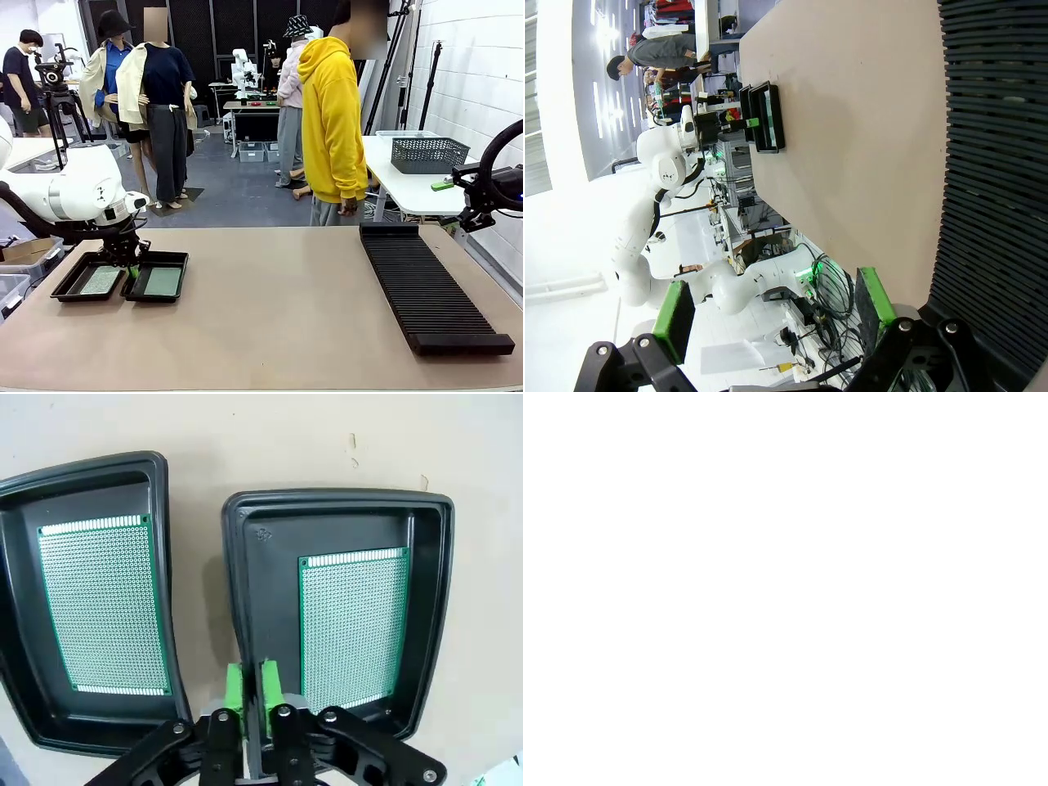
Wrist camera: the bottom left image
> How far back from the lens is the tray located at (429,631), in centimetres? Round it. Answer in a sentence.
The range from the camera to the tray located at (429,631) is 17 centimetres.
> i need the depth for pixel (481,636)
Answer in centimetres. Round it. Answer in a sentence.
The depth of pixel (481,636) is 22 centimetres.
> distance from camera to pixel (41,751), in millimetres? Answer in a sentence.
Seen from the camera, pixel (41,751) lies at a depth of 194 millimetres.
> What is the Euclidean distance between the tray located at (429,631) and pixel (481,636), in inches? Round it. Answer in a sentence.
In the real scene, the tray located at (429,631) and pixel (481,636) are separated by 4 inches, point to point.
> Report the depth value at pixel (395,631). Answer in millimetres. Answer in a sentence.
The estimated depth of pixel (395,631) from the camera is 191 millimetres.
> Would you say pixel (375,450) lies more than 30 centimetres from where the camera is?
no
